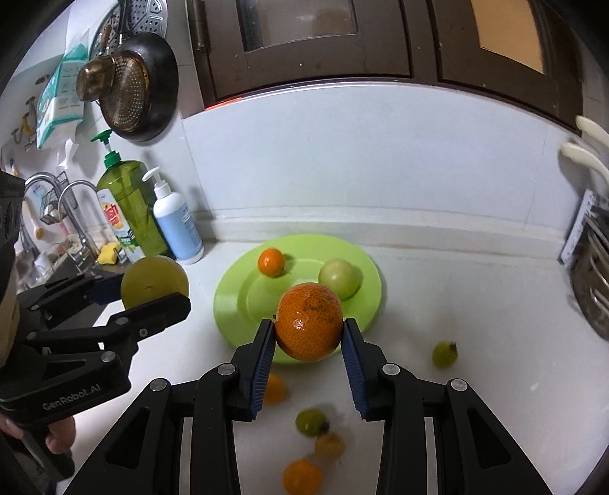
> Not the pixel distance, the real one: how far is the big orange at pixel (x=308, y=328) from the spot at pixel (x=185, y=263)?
Approx. 36.8 centimetres
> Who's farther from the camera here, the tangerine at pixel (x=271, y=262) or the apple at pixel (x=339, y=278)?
The tangerine
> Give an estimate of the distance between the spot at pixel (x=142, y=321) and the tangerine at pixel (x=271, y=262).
Approx. 22.0 centimetres
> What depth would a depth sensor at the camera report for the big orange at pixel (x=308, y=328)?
Approx. 10.3 centimetres
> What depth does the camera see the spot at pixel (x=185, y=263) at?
Approx. 39.2 centimetres
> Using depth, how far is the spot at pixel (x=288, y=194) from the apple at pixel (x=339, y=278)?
Approx. 17.1 centimetres
